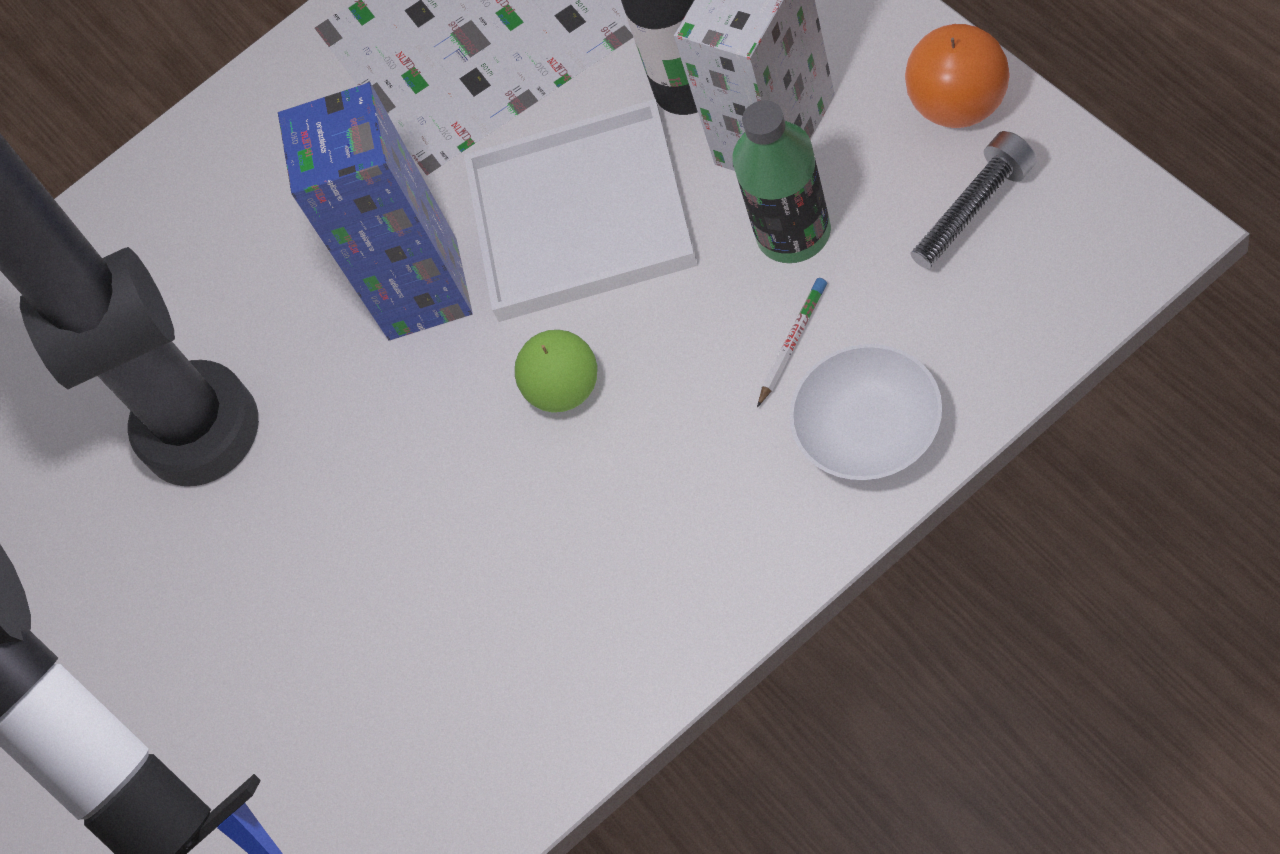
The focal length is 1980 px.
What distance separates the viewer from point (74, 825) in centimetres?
147.4

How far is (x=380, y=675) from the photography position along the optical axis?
1.477m

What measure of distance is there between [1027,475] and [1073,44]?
1.952ft

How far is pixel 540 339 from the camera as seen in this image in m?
1.512

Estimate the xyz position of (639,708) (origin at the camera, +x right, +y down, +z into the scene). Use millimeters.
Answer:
(0, 202, 1421)

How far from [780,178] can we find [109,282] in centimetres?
49.0

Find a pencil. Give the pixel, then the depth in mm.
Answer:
(792, 339), 1521 mm

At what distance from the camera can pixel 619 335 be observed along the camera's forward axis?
5.136ft

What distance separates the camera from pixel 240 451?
1.576 meters

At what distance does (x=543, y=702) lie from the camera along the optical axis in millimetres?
1439

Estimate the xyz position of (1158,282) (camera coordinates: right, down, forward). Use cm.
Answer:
(38.9, -10.8, 148.6)

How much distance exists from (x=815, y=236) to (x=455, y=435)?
1.055ft

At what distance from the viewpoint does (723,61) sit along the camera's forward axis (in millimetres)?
1468

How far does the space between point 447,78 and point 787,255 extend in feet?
1.212

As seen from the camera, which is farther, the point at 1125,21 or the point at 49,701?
the point at 1125,21

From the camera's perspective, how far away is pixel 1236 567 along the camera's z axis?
212.3 centimetres

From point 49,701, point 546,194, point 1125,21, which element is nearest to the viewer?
point 49,701

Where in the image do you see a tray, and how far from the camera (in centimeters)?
(578, 211), 162.4 centimeters

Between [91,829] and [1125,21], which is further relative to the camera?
[1125,21]
